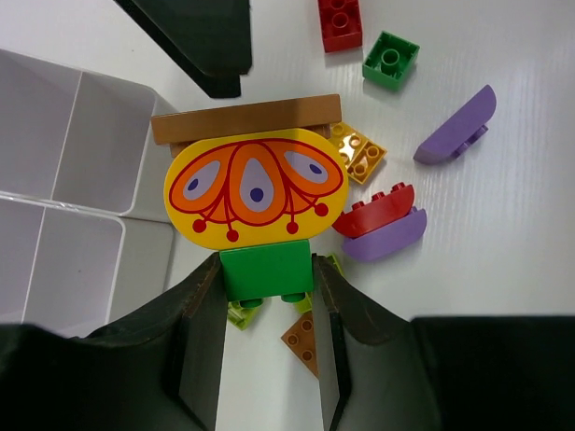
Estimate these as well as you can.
Q1. What's the camera depth reading for the spot at (408, 69) in m?
A1. 0.273

Q2. Camera-to-spot at (232, 374) range in m?
A2. 0.298

Q3. Which is at a greater distance from the camera, the spot at (102, 211) or the spot at (430, 99)?
A3. spot at (430, 99)

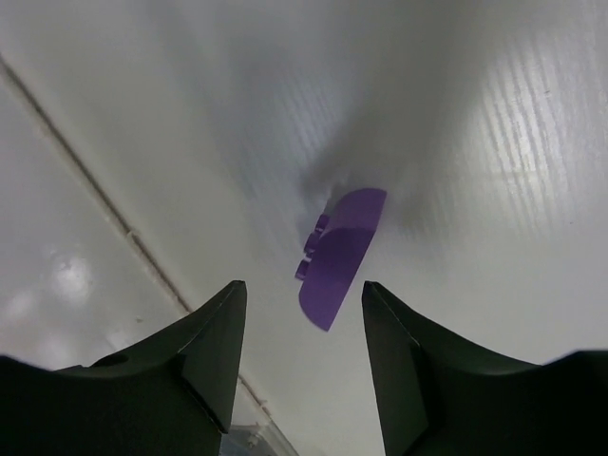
Q4. What's the camera depth reading for the spot at (193, 85) in m?
A4. 0.159

Q5. Camera-to-spot at (177, 154) range in m?
A5. 0.182

Q6. Which is at a greater distance from the camera, the spot at (559, 114) or the spot at (299, 240)?
A6. spot at (299, 240)

